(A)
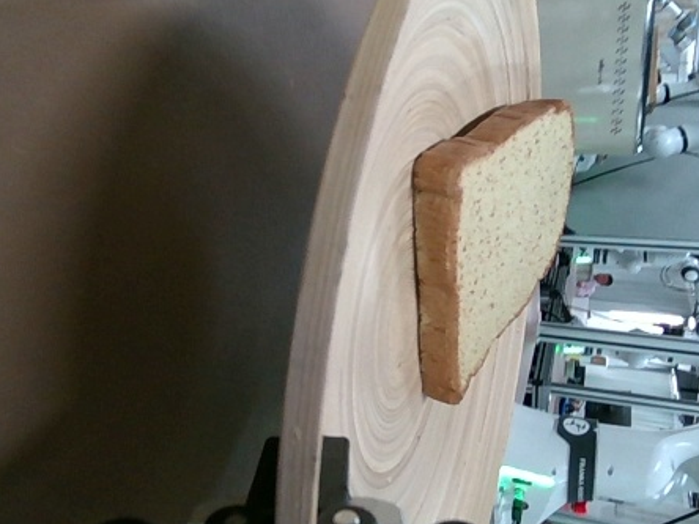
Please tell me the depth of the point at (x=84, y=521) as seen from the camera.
166 mm
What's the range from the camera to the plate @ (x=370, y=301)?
168 mm
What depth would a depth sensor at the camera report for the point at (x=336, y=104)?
300 mm
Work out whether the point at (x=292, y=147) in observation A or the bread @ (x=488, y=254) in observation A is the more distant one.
the point at (x=292, y=147) in observation A
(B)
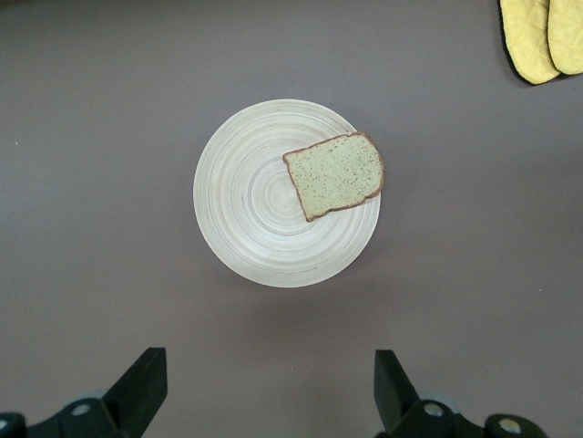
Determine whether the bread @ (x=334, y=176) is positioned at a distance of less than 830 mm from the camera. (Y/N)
Y
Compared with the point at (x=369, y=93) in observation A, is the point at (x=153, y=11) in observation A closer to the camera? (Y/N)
N
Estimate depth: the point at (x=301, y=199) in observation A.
274 mm
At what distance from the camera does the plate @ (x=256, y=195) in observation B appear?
593 mm
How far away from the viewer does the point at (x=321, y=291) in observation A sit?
114 mm
